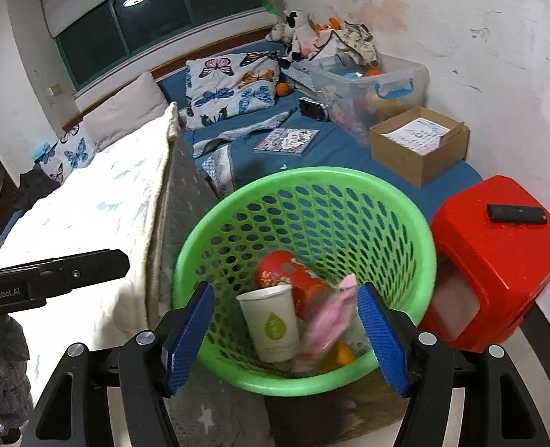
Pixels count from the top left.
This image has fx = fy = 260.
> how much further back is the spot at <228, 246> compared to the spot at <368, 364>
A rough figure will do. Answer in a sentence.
The difference in camera distance, the spot at <228, 246> minus the spot at <368, 364>, is 19 cm.
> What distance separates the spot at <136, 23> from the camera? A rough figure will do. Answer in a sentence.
The distance from the camera to the spot at <136, 23> is 158 cm.
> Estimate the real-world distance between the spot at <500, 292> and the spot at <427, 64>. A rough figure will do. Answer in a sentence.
From the spot at <500, 292> to the spot at <427, 64> it is 73 cm.
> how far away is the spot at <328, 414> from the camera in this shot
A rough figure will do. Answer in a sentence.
Measured from the camera, the spot at <328, 414> is 31 cm away.
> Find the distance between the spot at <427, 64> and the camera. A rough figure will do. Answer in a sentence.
The spot at <427, 64> lies at roughly 63 cm from the camera.
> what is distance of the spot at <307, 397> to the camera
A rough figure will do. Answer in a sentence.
The camera sees the spot at <307, 397> at a depth of 34 cm.
